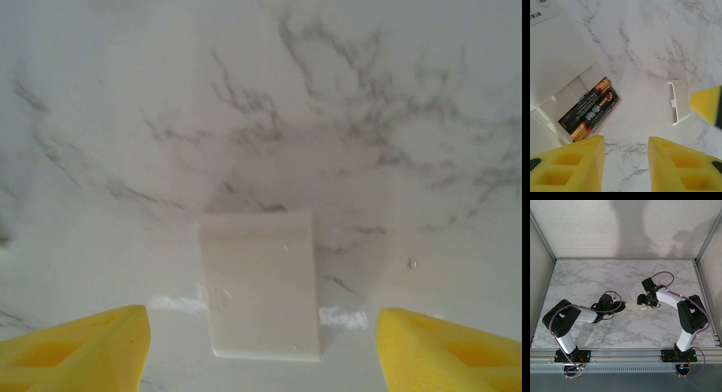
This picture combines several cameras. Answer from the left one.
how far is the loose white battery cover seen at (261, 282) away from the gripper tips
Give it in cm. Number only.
1.7
